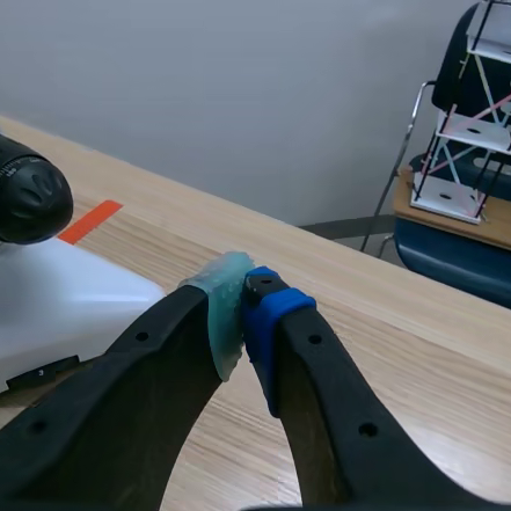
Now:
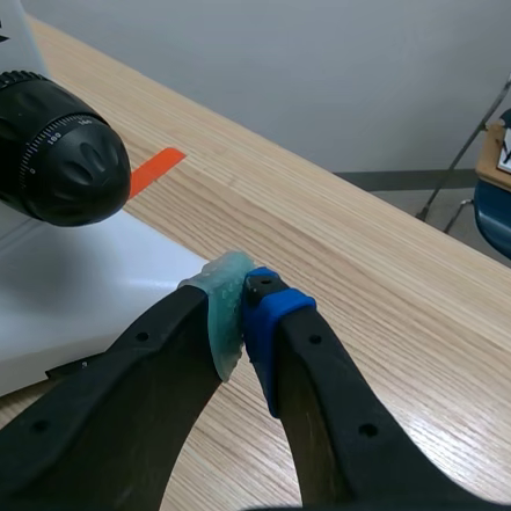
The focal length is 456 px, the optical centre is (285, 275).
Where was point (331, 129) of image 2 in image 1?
[261, 188]
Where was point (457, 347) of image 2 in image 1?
[366, 332]
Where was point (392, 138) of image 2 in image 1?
[317, 192]
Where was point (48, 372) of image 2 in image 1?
[8, 381]
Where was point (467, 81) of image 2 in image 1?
[375, 137]
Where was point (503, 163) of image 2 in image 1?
[414, 201]
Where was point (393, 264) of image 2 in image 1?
[307, 274]
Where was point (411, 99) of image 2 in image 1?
[329, 156]
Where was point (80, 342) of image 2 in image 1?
[38, 350]
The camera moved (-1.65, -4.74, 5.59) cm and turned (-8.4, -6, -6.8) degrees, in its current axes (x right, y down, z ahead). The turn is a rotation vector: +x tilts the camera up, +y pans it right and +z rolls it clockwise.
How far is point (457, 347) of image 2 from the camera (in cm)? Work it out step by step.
Match in image 1: (366, 332)
Lens distortion: small
Corrected for the turn = (366, 332) rotated by (8.4, 6, 6.8) degrees = (412, 278)
Parallax in y = 278 - 347 = -69 px
Pixels from centre = 278 - 275 = 3 px
Depth = (focal length * move down - pixels from centre * move ahead) / parallax = (456 * (-4.74) - 3 * 5.59) / (-69) = (-2161.44 - 16.77) / (-69) = -2178.21 / (-69) = 31.6 cm
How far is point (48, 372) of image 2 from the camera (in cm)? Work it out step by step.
Match in image 1: (8, 381)
Lens distortion: small
Corrected for the turn = (8, 381) rotated by (8.4, 6, 6.8) degrees = (68, 280)
Parallax in y = 280 - 372 = -92 px
Pixels from centre = 280 - 275 = 5 px
Depth = (focal length * move down - pixels from centre * move ahead) / parallax = (456 * (-4.74) - 5 * 5.59) / (-92) = (-2161.44 - 27.95) / (-92) = -2189.39 / (-92) = 23.8 cm
